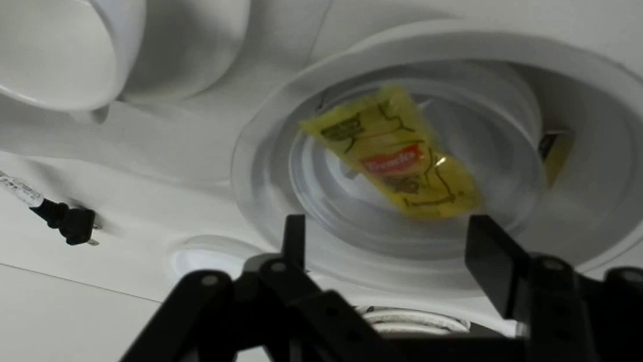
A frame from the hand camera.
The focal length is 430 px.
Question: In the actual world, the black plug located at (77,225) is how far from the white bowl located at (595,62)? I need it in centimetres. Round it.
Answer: 31 centimetres or so.

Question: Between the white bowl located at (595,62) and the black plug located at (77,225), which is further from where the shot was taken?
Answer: The black plug, it's more distant.

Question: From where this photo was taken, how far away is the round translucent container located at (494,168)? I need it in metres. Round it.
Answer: The depth is 0.18 metres.

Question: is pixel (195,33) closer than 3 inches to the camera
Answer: no

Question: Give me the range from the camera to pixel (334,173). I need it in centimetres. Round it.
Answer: Somewhere near 19 centimetres.

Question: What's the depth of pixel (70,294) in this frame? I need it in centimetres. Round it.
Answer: Somewhere near 43 centimetres.

